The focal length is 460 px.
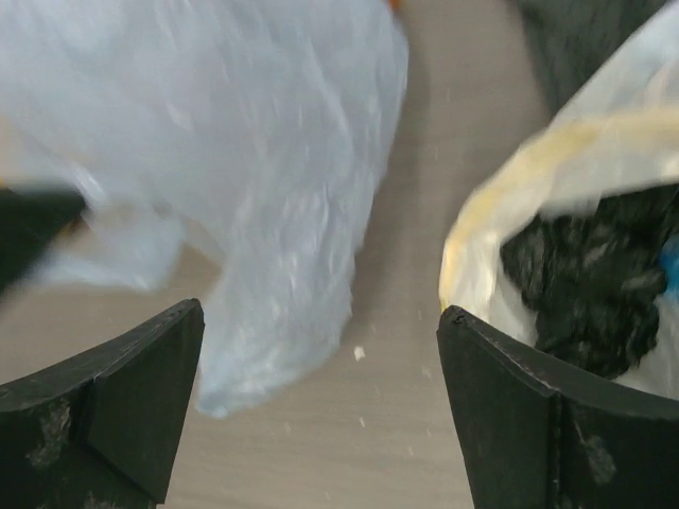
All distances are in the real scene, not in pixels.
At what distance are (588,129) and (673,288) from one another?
16.7cm

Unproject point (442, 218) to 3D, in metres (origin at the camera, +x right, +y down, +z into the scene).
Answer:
(0.094, -0.032, 0.421)

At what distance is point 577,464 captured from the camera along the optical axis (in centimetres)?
6.9

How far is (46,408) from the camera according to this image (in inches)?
2.64

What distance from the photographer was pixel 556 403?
0.075 m

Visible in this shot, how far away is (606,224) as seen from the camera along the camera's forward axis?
32.5cm

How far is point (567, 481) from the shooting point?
7.2cm

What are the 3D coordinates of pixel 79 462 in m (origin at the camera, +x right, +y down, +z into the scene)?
(-0.044, 0.035, 0.075)

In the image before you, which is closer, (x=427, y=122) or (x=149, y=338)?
(x=149, y=338)

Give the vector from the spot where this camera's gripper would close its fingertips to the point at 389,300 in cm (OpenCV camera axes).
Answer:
(5.4, 2.3, 27.9)

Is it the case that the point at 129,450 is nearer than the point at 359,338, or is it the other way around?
the point at 129,450

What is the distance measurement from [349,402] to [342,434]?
3.1cm

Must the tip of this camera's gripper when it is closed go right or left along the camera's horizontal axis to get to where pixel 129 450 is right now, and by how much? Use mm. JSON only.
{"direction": "left", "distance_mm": 37}

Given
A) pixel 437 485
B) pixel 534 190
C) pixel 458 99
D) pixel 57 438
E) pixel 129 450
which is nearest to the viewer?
pixel 57 438

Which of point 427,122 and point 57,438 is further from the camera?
point 427,122

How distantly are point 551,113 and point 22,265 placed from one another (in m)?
0.385

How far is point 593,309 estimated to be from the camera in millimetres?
311

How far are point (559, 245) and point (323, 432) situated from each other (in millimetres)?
266

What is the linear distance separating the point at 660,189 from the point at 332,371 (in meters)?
0.297

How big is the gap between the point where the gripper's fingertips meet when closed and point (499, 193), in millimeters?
216

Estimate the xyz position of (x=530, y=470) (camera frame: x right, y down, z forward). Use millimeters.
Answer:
(35, 40, 84)

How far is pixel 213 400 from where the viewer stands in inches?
13.31

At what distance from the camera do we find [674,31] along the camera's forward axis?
9.77 inches

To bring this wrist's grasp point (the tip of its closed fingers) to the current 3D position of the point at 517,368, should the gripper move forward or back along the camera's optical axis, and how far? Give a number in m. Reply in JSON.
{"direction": "back", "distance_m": 0.058}

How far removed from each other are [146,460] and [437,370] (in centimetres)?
33.2

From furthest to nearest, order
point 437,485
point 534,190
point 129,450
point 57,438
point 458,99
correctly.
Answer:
point 458,99, point 437,485, point 534,190, point 129,450, point 57,438

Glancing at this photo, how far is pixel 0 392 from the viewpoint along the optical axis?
0.078 metres
